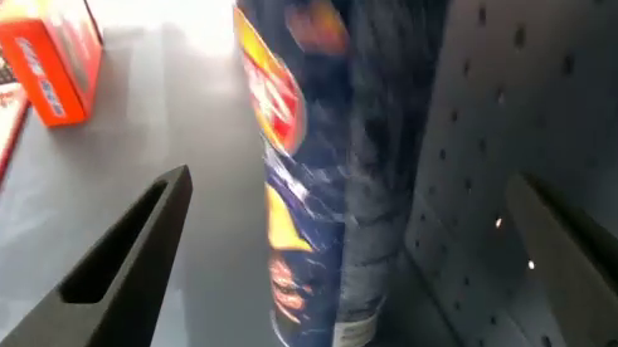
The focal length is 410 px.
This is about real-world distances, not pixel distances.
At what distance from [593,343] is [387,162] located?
80mm

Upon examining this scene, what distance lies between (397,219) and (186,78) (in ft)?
1.352

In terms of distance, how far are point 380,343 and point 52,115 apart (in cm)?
37.7

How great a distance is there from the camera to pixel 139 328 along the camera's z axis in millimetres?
87

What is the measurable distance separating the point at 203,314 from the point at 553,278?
229mm

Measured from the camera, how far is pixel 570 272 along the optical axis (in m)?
0.089

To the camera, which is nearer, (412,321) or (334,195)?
(334,195)

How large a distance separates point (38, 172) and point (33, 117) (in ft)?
0.308

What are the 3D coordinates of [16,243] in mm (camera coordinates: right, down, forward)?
(-222, 53, 315)

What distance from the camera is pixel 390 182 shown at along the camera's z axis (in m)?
0.150

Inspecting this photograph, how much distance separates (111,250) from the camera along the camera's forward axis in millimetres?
89

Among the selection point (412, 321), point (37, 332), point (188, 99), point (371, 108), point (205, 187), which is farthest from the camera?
point (188, 99)

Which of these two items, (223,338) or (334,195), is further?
(223,338)

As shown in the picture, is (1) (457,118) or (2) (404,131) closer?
(2) (404,131)

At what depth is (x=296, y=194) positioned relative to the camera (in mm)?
154

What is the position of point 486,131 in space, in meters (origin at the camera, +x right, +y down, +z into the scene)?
(0.084, -0.020, 0.193)

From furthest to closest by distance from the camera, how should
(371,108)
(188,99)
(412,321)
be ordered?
(188,99)
(412,321)
(371,108)

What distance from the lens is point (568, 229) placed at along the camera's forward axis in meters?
0.092

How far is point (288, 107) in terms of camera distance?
0.428 feet

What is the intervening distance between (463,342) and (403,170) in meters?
0.158

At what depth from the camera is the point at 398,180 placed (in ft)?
0.496

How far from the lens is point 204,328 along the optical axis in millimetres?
265

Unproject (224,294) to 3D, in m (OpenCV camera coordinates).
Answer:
(-0.059, 0.085, 0.285)
